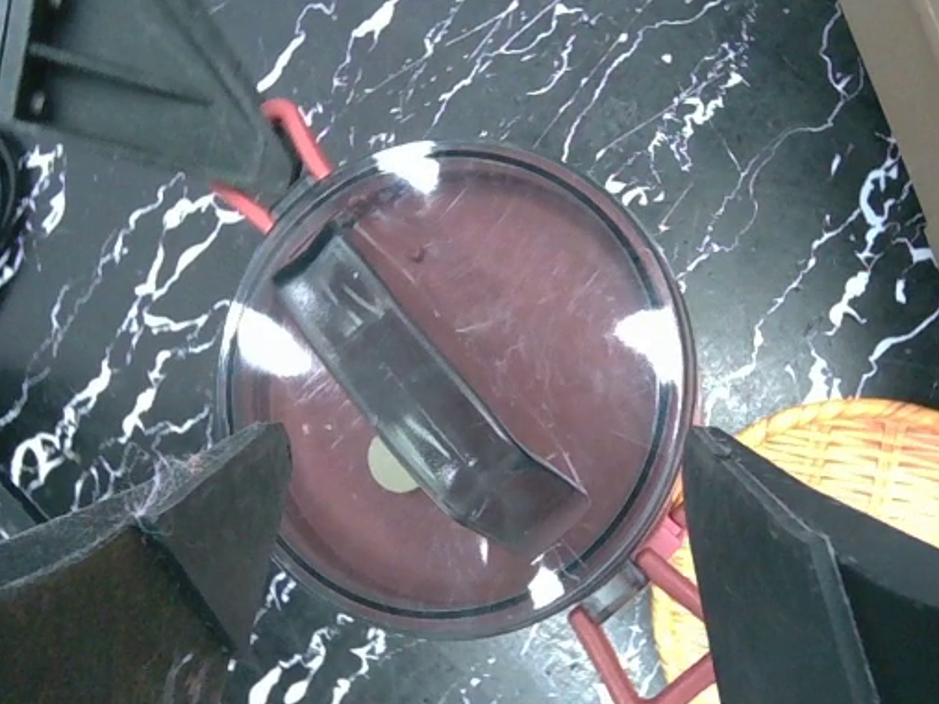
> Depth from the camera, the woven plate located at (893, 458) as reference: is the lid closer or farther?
closer
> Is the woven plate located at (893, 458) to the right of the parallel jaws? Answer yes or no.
Yes.
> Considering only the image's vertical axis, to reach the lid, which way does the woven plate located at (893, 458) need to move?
up
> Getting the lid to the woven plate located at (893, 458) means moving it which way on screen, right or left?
right
